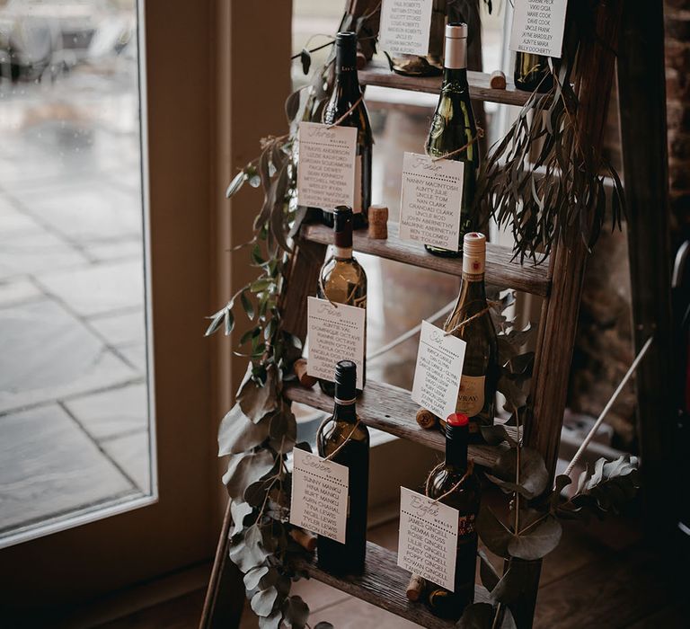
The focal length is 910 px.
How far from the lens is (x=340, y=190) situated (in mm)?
1460

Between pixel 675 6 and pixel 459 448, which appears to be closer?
pixel 459 448

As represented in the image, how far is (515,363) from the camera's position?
1.42 metres

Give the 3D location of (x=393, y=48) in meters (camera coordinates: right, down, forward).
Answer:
(0.07, -0.41, 1.40)

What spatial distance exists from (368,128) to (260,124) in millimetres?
376

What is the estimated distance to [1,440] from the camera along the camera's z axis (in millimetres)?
1878

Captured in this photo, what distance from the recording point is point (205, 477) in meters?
2.12

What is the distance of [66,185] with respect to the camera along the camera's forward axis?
1812mm

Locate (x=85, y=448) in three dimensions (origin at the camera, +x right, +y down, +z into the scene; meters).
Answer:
(-0.57, 0.29, 2.00)

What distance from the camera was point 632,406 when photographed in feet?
8.29

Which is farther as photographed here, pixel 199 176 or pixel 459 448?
pixel 199 176

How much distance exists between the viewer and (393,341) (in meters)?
2.30

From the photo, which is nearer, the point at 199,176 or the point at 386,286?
the point at 199,176

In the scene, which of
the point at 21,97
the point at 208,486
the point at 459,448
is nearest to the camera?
the point at 459,448

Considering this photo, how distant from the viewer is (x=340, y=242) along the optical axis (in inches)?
55.6

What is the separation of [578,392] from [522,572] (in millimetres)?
1374

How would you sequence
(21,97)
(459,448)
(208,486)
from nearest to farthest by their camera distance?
(459,448), (21,97), (208,486)

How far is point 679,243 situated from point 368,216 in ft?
3.84

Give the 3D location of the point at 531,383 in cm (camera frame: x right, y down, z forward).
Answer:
(28, 10, 138)

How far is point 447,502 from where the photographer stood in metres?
1.43

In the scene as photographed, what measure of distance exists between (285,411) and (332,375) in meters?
0.13

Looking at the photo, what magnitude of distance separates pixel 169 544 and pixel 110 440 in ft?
0.97

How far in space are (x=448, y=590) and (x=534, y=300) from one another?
3.97 ft
